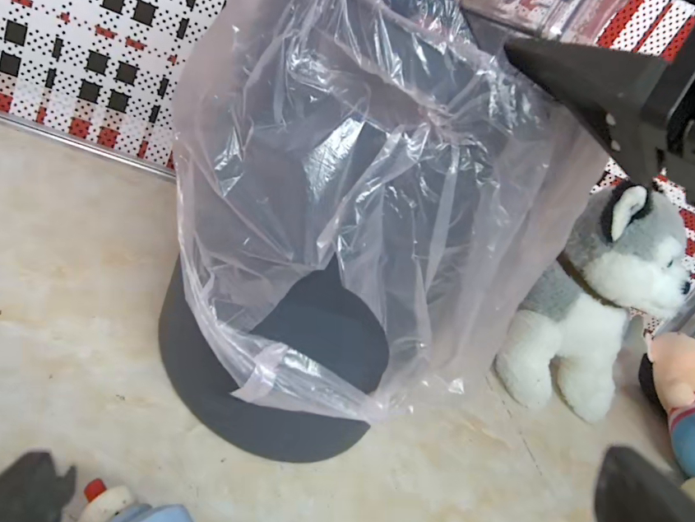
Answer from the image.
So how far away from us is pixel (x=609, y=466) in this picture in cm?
9.9 centimetres
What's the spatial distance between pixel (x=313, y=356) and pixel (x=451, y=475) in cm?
20.8 centimetres
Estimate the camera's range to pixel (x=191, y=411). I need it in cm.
40.1 centimetres
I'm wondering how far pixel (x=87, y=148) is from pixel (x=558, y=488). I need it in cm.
54.4 centimetres
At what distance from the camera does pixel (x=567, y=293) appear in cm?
57.0 centimetres
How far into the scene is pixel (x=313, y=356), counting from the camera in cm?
33.0 centimetres
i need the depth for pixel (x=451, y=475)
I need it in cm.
47.8 centimetres
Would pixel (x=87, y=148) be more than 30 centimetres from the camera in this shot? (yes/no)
yes
